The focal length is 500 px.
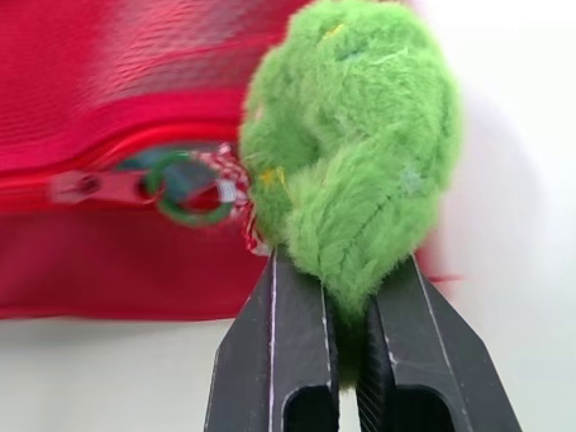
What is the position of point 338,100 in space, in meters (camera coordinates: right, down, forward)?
(0.007, -0.017, 0.073)

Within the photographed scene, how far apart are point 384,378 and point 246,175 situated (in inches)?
2.06

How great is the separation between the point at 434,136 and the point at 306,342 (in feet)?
0.11

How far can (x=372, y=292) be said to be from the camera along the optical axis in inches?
2.70

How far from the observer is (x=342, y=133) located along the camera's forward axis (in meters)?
0.07

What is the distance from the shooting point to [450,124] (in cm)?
7.1

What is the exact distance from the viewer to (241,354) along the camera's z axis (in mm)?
62

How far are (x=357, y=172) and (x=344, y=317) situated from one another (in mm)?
21

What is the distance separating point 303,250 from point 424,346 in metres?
0.02

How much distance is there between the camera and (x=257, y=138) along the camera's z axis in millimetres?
88

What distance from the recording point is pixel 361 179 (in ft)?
0.22

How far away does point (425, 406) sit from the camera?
0.197 feet

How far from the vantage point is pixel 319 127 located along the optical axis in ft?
0.25

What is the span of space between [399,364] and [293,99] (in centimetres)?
4.5

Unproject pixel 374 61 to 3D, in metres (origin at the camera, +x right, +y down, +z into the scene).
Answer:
(0.012, -0.023, 0.073)

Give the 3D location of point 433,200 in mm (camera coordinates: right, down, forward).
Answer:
(20, -2, 70)

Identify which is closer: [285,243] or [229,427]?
[229,427]

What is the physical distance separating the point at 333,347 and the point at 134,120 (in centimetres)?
9.7

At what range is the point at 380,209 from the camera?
6.7 centimetres
